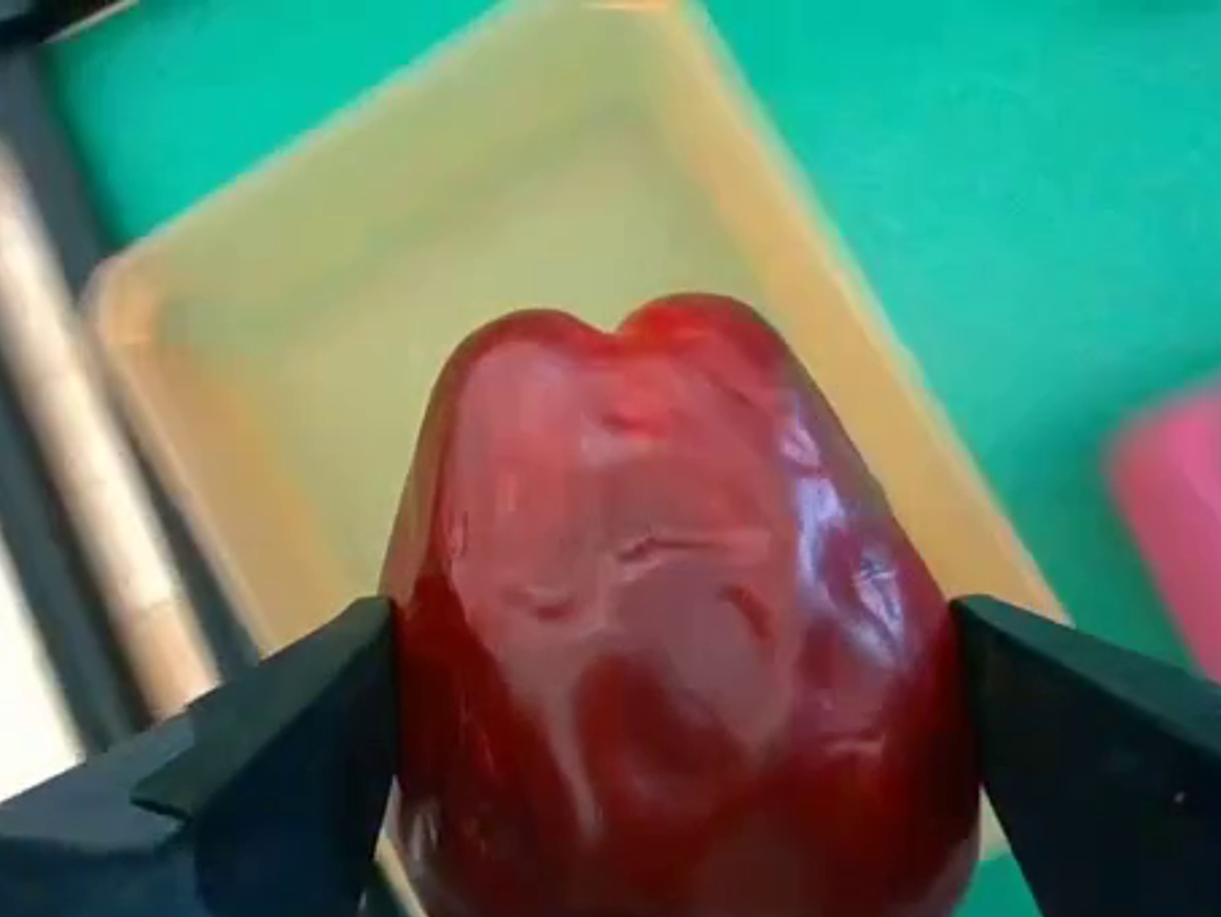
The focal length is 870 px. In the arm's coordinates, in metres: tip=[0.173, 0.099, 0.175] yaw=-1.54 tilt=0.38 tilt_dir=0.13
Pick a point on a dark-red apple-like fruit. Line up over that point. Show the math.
Dark-red apple-like fruit: at (668, 619)
Where the gripper would land: (668, 645)
Error right in the picture ≈ -0.002 m
Error up in the picture ≈ 0.006 m
Picture right, in the arm's axes = (cos(yaw), sin(yaw)) = (cos(-1.54), sin(-1.54)) = (0.031, -1.000)
Picture up, in the arm's axes = (-sin(yaw), cos(yaw)) = (1.000, 0.031)
Move = error right × picture right + error up × picture up = -0.002 × (0.031, -1.000) + 0.006 × (1.000, 0.031) = (0.006, 0.002) m
Target = tip + move = (0.173, 0.099) + (0.006, 0.002) = (0.179, 0.101) m
Distance to move = √(0.006² + 0.002²) = 0.006 m
Lined up before the move (within 0.02 m)? 0.006 < 0.02, so yes
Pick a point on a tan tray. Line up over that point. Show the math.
Tan tray: at (302, 350)
Where the gripper would land: (668, 645)
Error right in the picture ≈ -0.119 m
Error up in the picture ≈ 0.075 m
Picture right, in the arm's axes = (cos(yaw), sin(yaw)) = (cos(-1.54), sin(-1.54)) = (0.031, -1.000)
Picture up, in the arm's axes = (-sin(yaw), cos(yaw)) = (1.000, 0.031)
Move = error right × picture right + error up × picture up = -0.119 × (0.031, -1.000) + 0.075 × (1.000, 0.031) = (0.071, 0.121) m
Target = tip + move = (0.173, 0.099) + (0.071, 0.121) = (0.244, 0.220) m
Distance to move = √(0.071² + 0.121²) = 0.140 m
Lined up before the move (within 0.02 m)? 0.140 ≥ 0.02, so no
